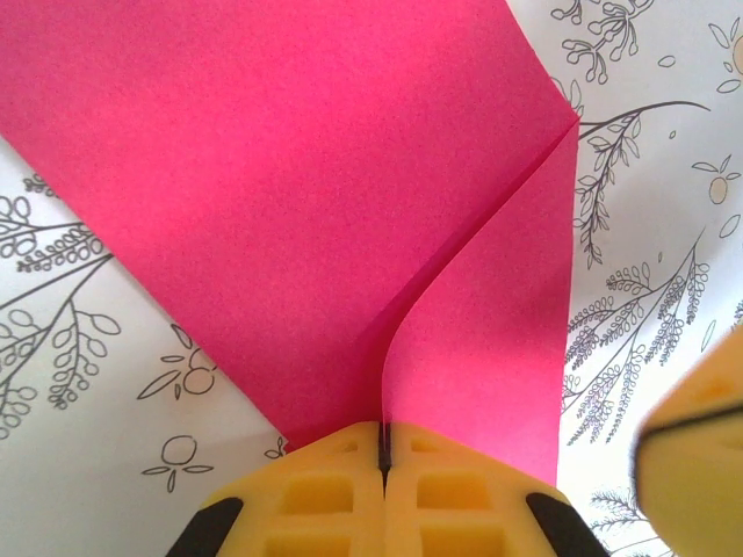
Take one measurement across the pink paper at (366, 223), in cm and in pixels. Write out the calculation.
Actual span ≈ 10.2 cm
Edges: (87, 223), (569, 223)
Span in pixels = 569 - 87 = 482 px
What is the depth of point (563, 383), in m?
0.115
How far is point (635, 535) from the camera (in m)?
0.129
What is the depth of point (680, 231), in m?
0.129
